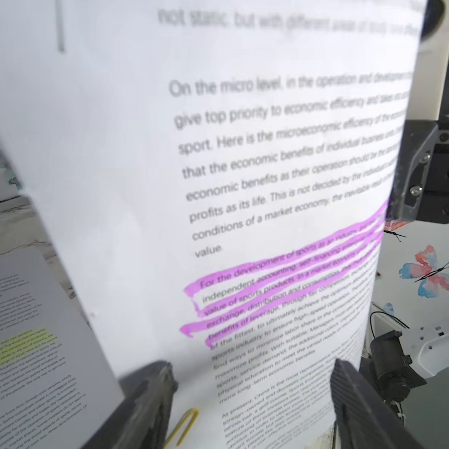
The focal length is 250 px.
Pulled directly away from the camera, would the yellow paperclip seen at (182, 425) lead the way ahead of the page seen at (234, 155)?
yes

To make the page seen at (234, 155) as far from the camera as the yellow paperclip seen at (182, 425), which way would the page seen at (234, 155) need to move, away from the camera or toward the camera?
away from the camera

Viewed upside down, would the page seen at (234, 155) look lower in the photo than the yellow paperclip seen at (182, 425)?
yes

